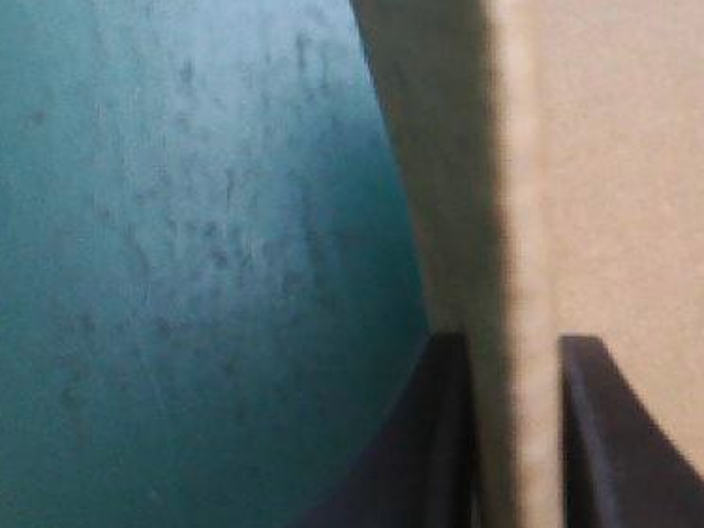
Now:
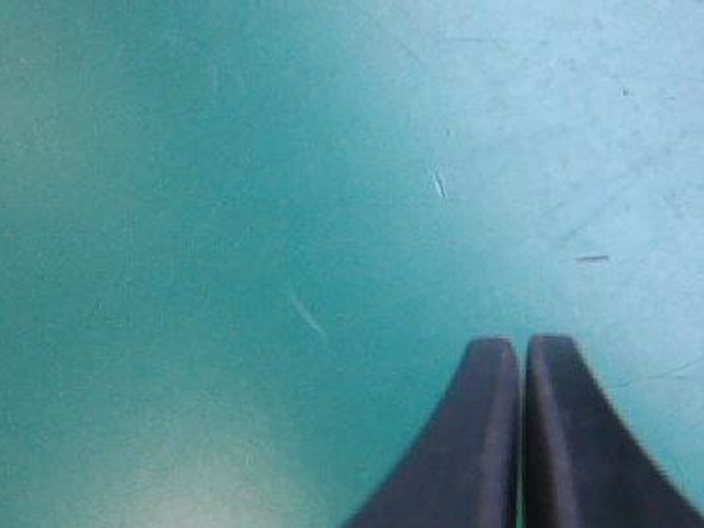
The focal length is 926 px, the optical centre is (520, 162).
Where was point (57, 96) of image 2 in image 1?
out of view
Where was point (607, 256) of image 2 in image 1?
out of view
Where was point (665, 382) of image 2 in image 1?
out of view
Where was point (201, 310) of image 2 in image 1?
out of view
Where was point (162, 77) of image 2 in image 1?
out of view
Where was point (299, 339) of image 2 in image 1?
out of view
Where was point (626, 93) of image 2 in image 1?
out of view
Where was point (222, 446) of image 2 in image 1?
out of view
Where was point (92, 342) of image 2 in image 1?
out of view
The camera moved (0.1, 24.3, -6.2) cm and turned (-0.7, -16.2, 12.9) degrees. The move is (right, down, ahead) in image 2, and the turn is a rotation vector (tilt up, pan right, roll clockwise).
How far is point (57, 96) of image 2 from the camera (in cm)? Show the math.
In image 1: out of view, so can't triangulate
Estimated depth ≈ 29.2 cm
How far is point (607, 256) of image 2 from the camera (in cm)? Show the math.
In image 1: out of view, so can't triangulate
Estimated depth ≈ 26.8 cm
